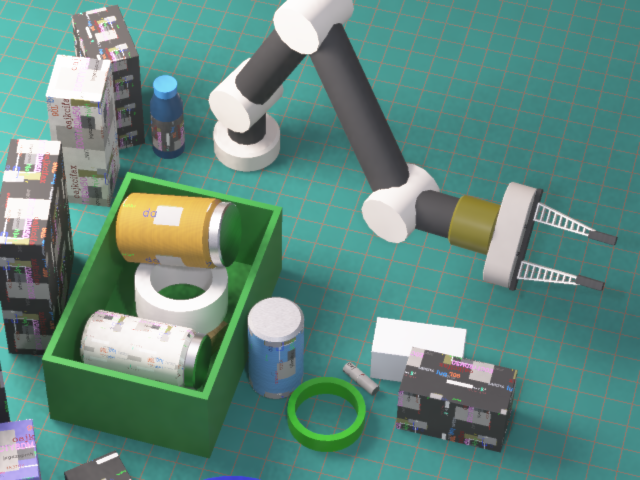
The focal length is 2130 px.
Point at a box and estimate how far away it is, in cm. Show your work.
Location: (456, 399)
Endpoints: (400, 386), (510, 411)
Span in pixels = √((510 - 400)² + (411 - 386)²) = 113 px
Actual span ≈ 13.0 cm
Depth = focal length · actual span / span in pixels = 2130 · 13.0 / 113 = 245.0 cm
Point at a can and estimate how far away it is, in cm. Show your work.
Location: (275, 347)
Endpoints: (248, 348), (303, 348)
Span in pixels = 303 - 248 = 55 px
Actual span ≈ 6.5 cm
Depth = focal length · actual span / span in pixels = 2130 · 6.5 / 55 = 251.7 cm
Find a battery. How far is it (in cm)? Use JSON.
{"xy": [361, 378], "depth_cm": 257.1}
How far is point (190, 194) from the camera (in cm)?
261.9
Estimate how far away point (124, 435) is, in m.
2.52
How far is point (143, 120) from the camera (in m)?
2.79
